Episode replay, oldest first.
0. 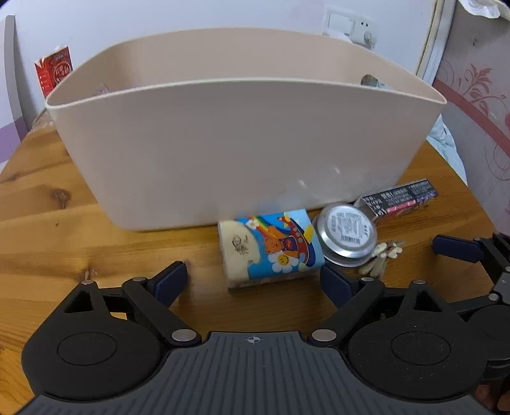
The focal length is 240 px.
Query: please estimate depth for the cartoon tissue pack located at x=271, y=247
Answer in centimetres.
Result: 15.0
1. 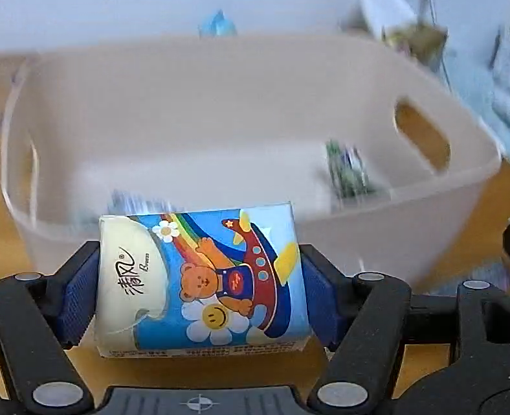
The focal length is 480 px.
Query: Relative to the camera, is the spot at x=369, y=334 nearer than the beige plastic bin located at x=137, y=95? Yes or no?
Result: yes
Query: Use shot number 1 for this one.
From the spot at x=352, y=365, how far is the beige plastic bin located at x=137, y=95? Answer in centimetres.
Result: 32.7
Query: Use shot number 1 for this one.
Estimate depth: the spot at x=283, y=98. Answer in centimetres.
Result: 40.6
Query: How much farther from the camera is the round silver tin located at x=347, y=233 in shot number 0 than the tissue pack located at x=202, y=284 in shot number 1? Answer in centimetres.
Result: 3.0
